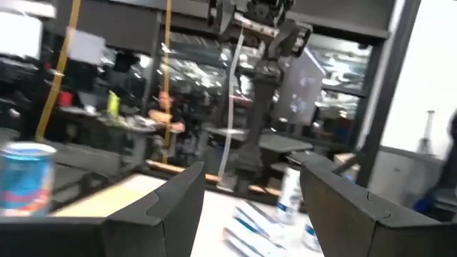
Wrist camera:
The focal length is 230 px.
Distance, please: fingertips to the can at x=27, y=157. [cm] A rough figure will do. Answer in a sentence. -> I'd put it at 32 cm.
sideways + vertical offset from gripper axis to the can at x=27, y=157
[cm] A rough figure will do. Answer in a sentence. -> You'd move 26 cm left and 7 cm down.
